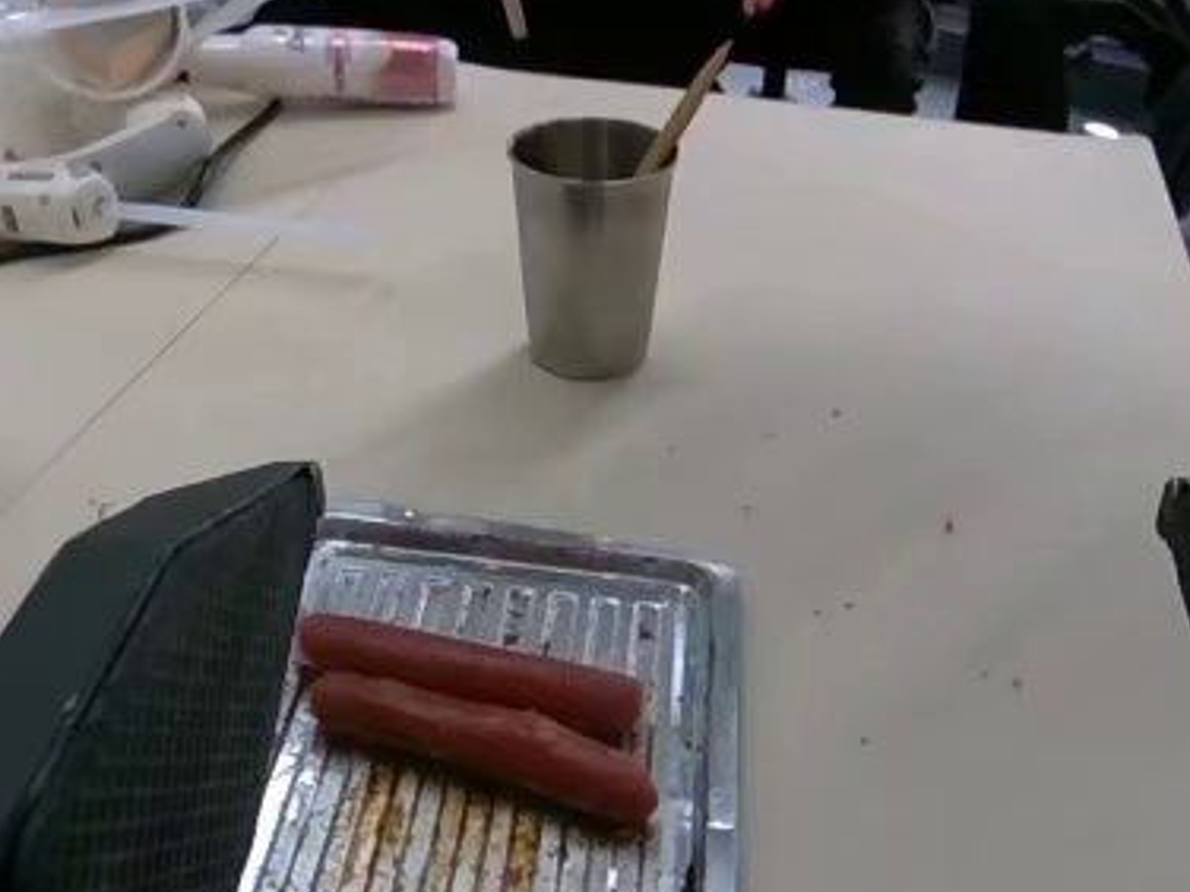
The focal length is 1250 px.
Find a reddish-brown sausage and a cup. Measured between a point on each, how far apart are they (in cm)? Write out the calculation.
Reddish-brown sausage: pixel (514, 748), depth ≈ 29.7 cm
Cup: pixel (590, 219), depth ≈ 42.6 cm
Offset across the image ≈ 15.0 cm
Depth offset = 42.6 − 29.7 = 12.9 cm
Total distance = √(offset across the image² + depth offset²) = √(15.0² + 12.9²) = 19.8 cm
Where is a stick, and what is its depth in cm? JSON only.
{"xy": [691, 99], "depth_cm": 44.8}
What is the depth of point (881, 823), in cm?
30.0
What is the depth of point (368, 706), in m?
0.308
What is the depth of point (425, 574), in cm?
36.5
